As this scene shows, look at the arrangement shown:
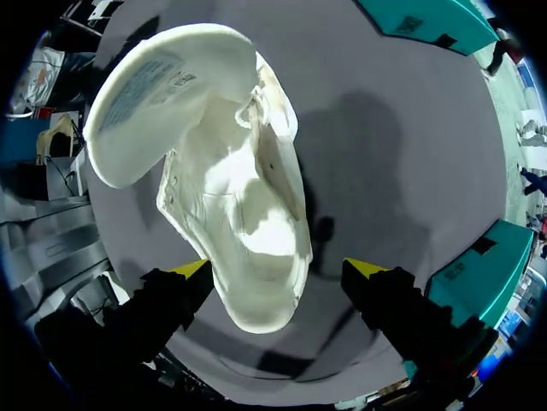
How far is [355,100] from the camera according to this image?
180mm

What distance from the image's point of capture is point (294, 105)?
18.7 centimetres

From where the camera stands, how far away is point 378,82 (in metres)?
0.172

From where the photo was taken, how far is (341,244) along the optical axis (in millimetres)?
207

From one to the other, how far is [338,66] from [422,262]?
30.7 cm

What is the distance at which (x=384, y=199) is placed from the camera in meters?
0.195

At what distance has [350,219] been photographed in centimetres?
20.1

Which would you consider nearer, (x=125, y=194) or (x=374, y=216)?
(x=374, y=216)

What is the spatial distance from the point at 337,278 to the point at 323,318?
0.265 ft

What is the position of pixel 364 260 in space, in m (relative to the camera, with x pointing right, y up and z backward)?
(0.114, -0.084, -0.208)

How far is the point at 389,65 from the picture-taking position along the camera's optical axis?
0.540ft

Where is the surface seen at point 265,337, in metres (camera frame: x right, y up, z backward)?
(-0.020, -0.241, -0.241)

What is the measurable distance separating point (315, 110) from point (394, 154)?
0.110 m

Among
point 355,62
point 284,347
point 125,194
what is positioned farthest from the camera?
point 284,347

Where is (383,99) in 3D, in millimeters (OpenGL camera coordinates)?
(133, 122, -176)

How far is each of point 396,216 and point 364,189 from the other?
6.1 cm

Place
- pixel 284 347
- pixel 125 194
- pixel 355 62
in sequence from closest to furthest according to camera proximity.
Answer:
pixel 355 62, pixel 125 194, pixel 284 347

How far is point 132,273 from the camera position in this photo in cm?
24.6

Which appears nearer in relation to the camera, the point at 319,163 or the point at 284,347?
the point at 319,163

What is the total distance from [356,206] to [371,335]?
26.1 cm

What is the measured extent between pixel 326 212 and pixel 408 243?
13.7 cm

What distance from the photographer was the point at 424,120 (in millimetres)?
172

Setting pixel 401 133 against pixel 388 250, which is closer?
pixel 401 133
